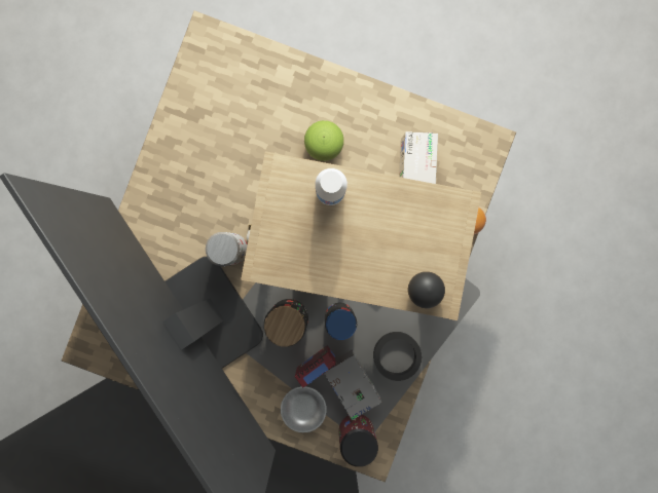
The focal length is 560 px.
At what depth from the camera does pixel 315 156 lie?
1.147 m

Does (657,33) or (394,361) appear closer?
(394,361)

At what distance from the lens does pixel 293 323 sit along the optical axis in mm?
1061

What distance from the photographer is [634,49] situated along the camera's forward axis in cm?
183.8

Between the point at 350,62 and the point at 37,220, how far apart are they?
1324 millimetres

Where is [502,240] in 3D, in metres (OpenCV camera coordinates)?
(0.562, -0.018, 1.833)

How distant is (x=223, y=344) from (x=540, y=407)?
3.797 ft

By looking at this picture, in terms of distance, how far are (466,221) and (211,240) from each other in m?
0.477

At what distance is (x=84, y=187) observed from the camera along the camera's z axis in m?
1.825

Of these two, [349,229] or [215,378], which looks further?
[215,378]

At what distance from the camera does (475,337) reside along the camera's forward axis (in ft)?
6.007

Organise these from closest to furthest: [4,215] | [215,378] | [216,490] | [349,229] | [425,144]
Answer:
1. [216,490]
2. [349,229]
3. [215,378]
4. [425,144]
5. [4,215]

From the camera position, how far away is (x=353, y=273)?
0.893 metres

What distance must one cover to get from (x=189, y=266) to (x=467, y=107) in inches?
43.41

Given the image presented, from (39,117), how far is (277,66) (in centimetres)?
103.7

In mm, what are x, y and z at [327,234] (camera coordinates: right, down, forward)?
(-2, -19, 893)

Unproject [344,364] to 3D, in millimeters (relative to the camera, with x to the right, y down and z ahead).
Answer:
(32, 236, 1130)

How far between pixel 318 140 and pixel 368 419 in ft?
1.922

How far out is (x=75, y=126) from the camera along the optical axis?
1.825 metres

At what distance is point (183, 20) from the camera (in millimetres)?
1829

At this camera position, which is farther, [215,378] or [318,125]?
[318,125]

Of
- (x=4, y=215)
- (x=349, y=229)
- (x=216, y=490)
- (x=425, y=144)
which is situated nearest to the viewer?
(x=216, y=490)

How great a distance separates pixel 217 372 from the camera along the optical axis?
1.023 metres
